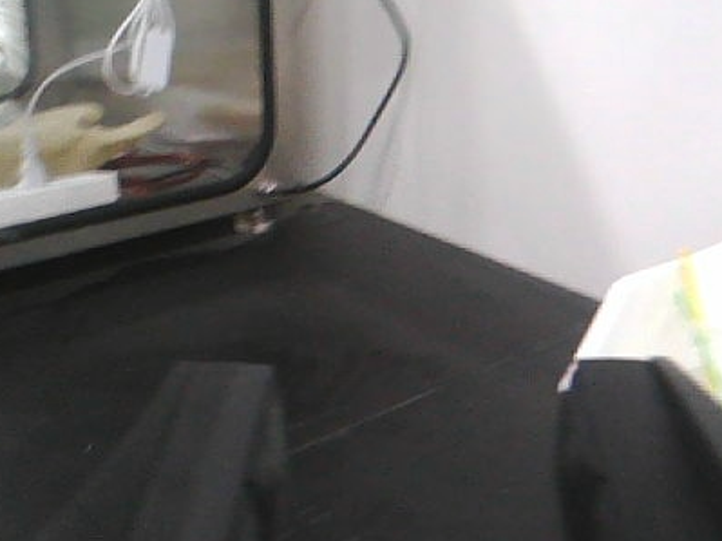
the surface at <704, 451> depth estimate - 9 centimetres.
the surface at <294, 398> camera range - 68 centimetres.
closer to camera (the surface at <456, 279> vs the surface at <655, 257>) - The surface at <655, 257>.
